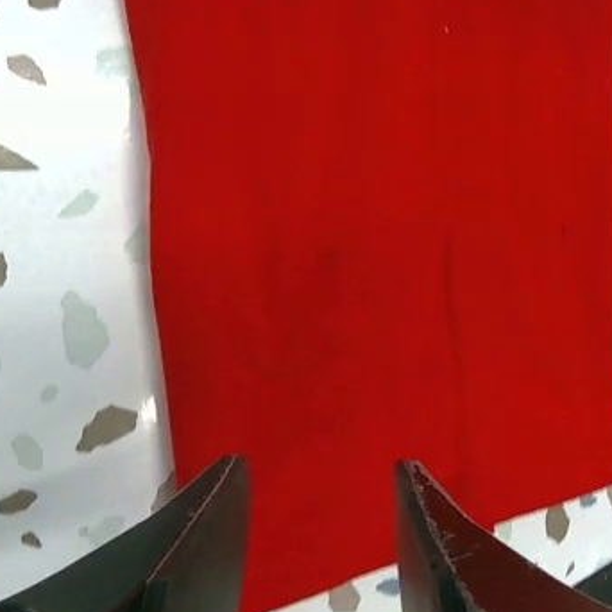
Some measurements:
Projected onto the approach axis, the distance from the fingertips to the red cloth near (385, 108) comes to 14.1cm.
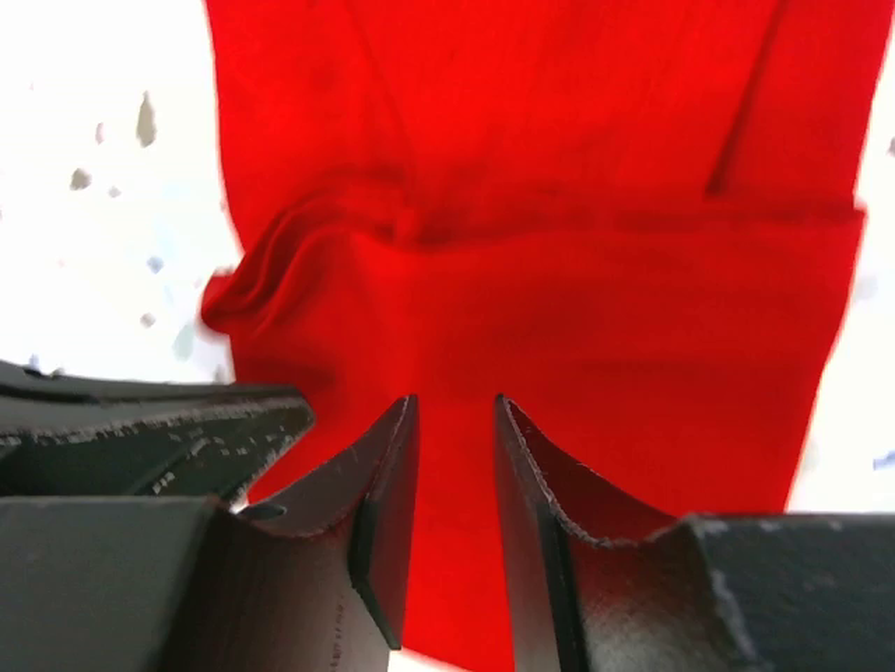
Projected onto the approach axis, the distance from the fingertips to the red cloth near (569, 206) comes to 5.1cm.
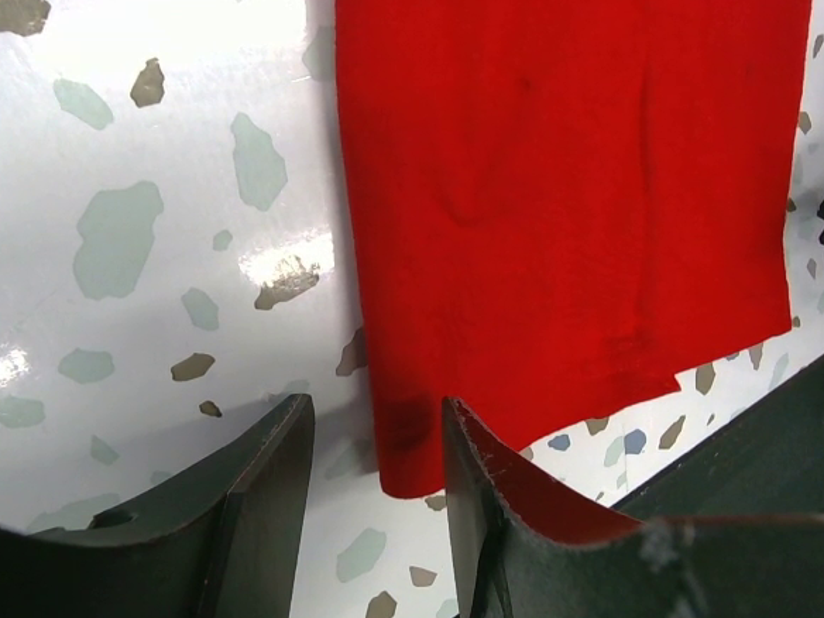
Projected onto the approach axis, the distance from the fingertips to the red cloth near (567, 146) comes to 7.7cm.
